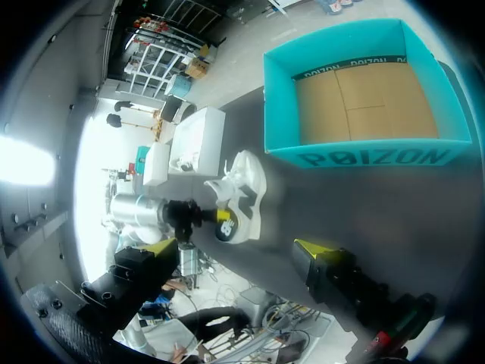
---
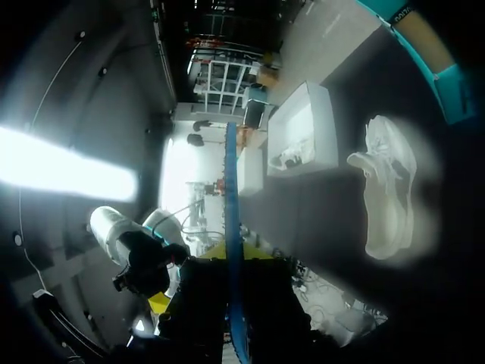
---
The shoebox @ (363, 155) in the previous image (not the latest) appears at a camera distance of 20.6 cm.
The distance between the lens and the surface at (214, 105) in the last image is 467.9 cm.
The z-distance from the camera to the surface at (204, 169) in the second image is 445.3 cm.
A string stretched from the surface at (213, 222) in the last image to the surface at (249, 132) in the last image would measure 277.1 cm.
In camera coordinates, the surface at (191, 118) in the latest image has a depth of 454.9 cm.
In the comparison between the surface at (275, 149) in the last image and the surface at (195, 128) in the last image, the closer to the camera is the surface at (275, 149) in the last image.
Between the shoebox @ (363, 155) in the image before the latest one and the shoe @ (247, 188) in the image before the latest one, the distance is 32.1 cm.
